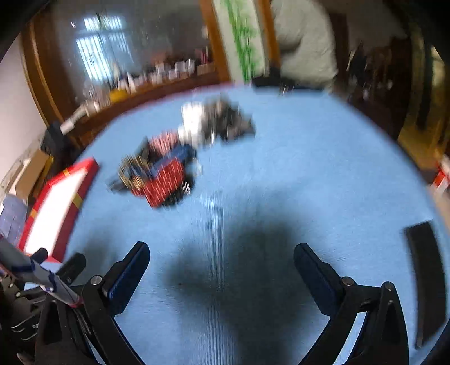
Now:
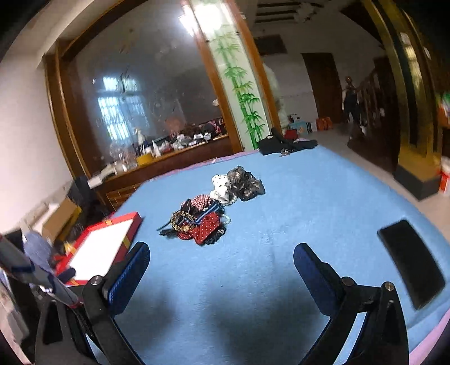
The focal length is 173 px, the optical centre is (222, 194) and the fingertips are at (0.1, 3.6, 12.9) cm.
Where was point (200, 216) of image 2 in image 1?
[156, 166]
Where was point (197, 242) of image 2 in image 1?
[151, 204]
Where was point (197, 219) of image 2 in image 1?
[153, 170]
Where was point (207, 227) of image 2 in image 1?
[165, 182]
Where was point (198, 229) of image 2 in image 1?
[153, 185]
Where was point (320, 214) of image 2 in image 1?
[330, 182]
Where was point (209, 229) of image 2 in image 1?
[168, 185]
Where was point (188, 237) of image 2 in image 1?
[140, 195]
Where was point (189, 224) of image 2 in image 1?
[141, 177]
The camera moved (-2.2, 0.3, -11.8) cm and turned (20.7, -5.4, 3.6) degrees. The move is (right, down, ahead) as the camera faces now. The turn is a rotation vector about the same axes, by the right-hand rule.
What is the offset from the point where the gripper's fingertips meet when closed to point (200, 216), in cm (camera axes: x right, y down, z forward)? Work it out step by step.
Match in image 1: (156, 166)
Lens distortion: too large to triangulate
Depth ≈ 34.4 cm
Right of the camera ≈ -4.4 cm
Down from the camera ≈ 4.6 cm
Offset = (right, down, depth) − fingertips = (-4.4, 4.6, 34.4) − (0.1, 3.6, 12.9) = (-4.5, 1.0, 21.5) cm
Between the fingers? no
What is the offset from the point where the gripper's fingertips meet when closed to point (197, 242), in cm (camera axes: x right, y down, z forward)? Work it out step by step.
Match in image 1: (151, 204)
Lens distortion: small
With the camera's turn undone = (151, 204) rotated by (-20.7, 5.4, -3.6) degrees = (167, 274)
Parallax in y = 274 − 242 = 32 px
Pixels from centre = 274 − 194 = 80 px
Depth = (focal length × move down − pixels from centre × move ahead) / parallax = (173 × 0.3 − 80 × (-11.8)) / 32 = (51.9 − (-944)) / 32 = 995.9 / 32 = 31.1 cm
Right of the camera ≈ -4.6 cm
Down from the camera ≈ 9.0 cm
Offset = (right, down, depth) − fingertips = (-4.6, 9.0, 31.1) − (0.1, 3.6, 12.9) = (-4.7, 5.4, 18.2) cm
Between the fingers? no
